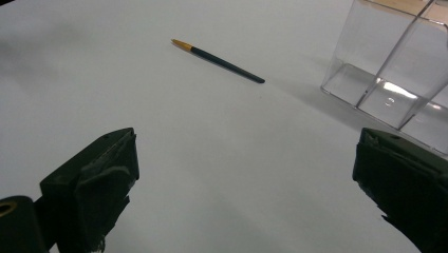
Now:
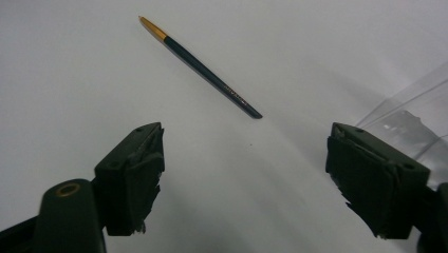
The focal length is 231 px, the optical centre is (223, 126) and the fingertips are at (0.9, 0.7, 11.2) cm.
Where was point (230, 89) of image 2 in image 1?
[240, 68]
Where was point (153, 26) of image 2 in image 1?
[182, 43]
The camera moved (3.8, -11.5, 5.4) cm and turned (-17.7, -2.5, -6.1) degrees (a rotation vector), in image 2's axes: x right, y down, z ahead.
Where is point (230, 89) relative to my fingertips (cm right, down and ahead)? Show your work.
Match in image 1: (240, 68)
Lens distortion: small
Without the rotation = (240, 68) rotated by (17.7, 2.5, 6.1) degrees = (264, -14)
Shift in y = -14 - 89 = -103 px
Pixels from centre = -14 - 126 = -140 px
Depth = (focal length * move down - pixels from centre * move ahead) / shift = (231 * (-11.5) - (-140) * 5.4) / (-103) = (-2656.5 - (-756)) / (-103) = -1900.5 / (-103) = 18.5 cm
Right of the camera = (x - centre x) * depth / focal length = (230 - 223) * 18.5 / 231 = 0.6 cm
Down from the camera = (y - centre y) * depth / focal length = (89 - 126) * 18.5 / 231 = -3.0 cm
Offset = (right, down, depth) - fingertips = (0.6, -3.0, 18.5) - (0.9, 0.7, 11.2) = (-0.3, -3.7, 7.3) cm
Between the fingers? no
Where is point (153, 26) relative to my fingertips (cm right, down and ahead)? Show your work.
Match in image 1: (182, 43)
Lens distortion: small
Without the rotation = (182, 43) rotated by (17.7, 2.5, 6.1) degrees = (201, -54)
Shift in y = -54 - 26 = -80 px
Pixels from centre = -54 - 126 = -180 px
Depth = (focal length * move down - pixels from centre * move ahead) / shift = (231 * (-11.5) - (-180) * 5.4) / (-80) = (-2656.5 - (-972)) / (-80) = -1684.5 / (-80) = 21.1 cm
Right of the camera = (x - centre x) * depth / focal length = (153 - 223) * 21.1 / 231 = -6.4 cm
Down from the camera = (y - centre y) * depth / focal length = (26 - 126) * 21.1 / 231 = -9.1 cm
Offset = (right, down, depth) - fingertips = (-6.4, -9.1, 21.1) - (0.9, 0.7, 11.2) = (-7.3, -9.8, 9.9) cm
Between the fingers? no
